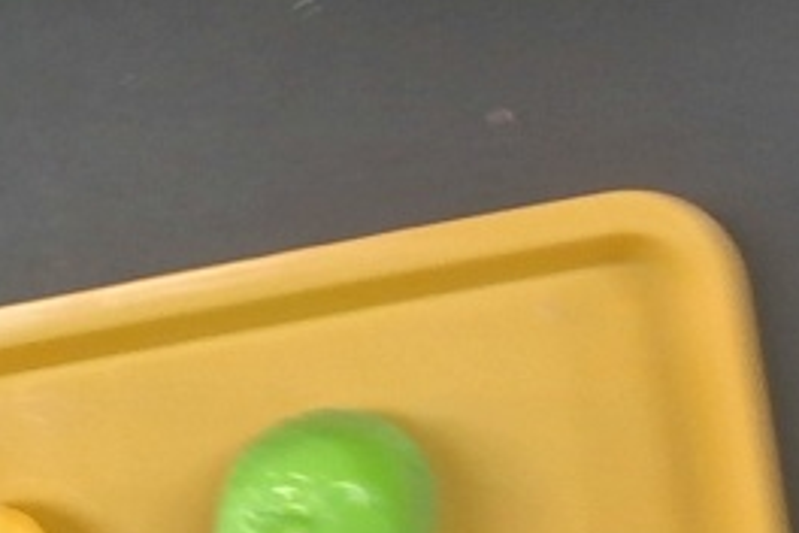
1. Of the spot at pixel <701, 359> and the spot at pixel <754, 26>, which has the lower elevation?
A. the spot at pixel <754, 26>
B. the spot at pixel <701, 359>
A.
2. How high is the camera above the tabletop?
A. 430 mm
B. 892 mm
A.
